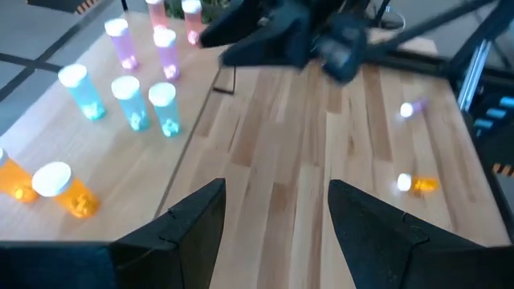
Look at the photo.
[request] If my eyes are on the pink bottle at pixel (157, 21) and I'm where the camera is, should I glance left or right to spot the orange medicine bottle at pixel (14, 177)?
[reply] Left.
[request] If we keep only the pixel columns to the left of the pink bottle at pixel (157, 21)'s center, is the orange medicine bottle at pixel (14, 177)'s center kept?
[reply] Yes.
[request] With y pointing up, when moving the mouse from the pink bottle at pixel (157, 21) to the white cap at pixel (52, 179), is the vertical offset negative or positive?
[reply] Negative.
